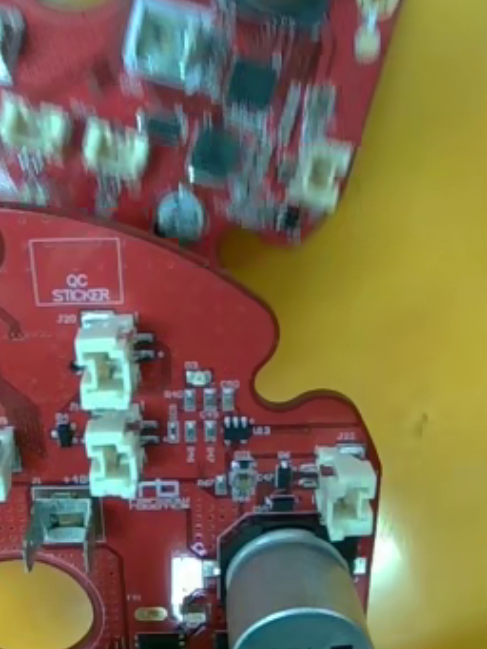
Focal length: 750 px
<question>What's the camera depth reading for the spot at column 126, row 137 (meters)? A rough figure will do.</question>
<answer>0.11</answer>
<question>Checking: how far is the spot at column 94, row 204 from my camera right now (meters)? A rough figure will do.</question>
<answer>0.11</answer>
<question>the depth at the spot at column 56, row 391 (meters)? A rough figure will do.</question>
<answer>0.09</answer>
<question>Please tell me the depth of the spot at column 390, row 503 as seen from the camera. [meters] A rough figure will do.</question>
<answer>0.14</answer>
